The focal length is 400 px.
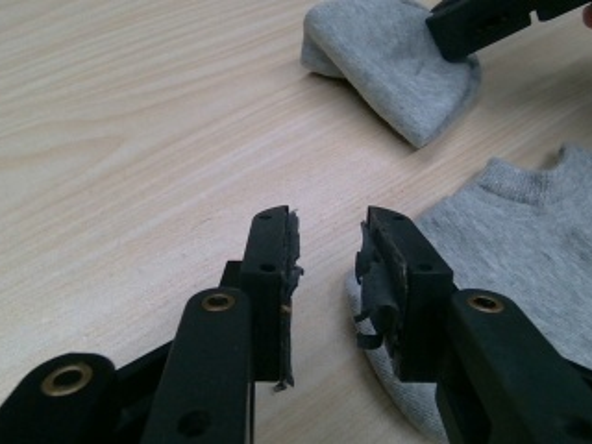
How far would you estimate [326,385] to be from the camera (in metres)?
0.125

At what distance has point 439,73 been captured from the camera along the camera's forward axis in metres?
0.195

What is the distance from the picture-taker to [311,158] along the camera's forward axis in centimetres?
17.7

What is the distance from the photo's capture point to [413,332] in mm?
75

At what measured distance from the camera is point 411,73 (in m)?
0.195

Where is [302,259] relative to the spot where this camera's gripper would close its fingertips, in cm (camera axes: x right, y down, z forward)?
(-0.7, 0.7, 3.6)

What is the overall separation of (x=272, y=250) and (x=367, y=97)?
0.123 m

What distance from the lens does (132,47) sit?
0.702 feet

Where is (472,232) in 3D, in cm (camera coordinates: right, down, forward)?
(6.7, 0.4, 15.2)

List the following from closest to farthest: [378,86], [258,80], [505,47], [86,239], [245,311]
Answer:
[245,311]
[86,239]
[378,86]
[258,80]
[505,47]

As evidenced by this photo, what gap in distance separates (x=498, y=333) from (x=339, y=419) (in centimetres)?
7.3

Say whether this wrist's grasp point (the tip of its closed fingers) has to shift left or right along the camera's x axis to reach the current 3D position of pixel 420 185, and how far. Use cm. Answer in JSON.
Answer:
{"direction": "right", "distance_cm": 4.4}

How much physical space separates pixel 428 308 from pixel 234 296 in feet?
0.117

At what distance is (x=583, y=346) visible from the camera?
0.130 metres

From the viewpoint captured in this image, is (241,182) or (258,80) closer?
(241,182)

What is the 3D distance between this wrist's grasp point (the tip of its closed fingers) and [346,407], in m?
0.050

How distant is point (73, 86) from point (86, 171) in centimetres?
5.7

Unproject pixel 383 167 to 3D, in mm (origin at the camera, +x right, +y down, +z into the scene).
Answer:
(39, -24, 177)

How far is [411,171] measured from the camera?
0.177 meters

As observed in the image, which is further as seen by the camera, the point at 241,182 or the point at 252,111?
the point at 252,111

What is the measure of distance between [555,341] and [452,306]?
8.6 cm

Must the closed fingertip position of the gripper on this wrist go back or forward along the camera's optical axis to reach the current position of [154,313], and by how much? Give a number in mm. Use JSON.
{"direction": "forward", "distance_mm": 21}

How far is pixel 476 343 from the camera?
62mm

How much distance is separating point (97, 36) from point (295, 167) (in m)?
0.141

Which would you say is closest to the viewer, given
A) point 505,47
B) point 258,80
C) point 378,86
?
point 378,86

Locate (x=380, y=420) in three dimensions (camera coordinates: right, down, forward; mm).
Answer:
(25, 60, 121)
